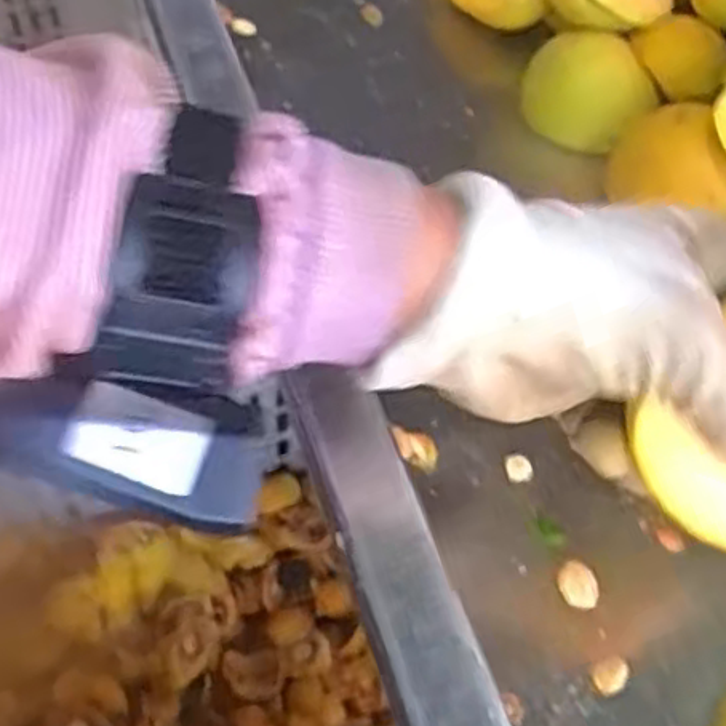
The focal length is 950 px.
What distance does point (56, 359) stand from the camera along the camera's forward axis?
9.92 inches

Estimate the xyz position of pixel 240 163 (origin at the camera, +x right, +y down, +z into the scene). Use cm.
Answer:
(-3.1, -5.1, 23.9)

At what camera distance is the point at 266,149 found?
238 mm

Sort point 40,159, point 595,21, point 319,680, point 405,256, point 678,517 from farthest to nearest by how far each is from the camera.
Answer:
1. point 319,680
2. point 595,21
3. point 678,517
4. point 405,256
5. point 40,159

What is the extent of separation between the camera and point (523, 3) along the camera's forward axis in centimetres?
50.3

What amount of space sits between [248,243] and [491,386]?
0.09 metres

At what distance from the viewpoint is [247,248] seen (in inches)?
9.19

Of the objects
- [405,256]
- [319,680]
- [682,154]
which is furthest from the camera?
[319,680]

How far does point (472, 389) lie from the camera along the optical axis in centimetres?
28.3

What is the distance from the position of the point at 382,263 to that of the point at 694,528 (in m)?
0.13

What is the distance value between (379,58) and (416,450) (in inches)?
10.04

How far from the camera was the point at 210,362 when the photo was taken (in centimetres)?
25.2

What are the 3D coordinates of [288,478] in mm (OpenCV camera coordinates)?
(-55, 84, 708)

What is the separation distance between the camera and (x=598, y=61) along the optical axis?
466 mm

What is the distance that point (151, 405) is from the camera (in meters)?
0.24

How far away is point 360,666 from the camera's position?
2.223ft

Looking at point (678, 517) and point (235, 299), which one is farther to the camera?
point (678, 517)

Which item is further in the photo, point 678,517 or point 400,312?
point 678,517

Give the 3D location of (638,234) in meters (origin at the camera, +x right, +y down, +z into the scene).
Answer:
(0.080, -0.038, 0.278)

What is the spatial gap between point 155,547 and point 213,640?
2.79 inches

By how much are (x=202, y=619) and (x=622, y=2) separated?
457mm

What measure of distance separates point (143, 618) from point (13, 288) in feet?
1.52

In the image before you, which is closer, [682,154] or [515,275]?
[515,275]
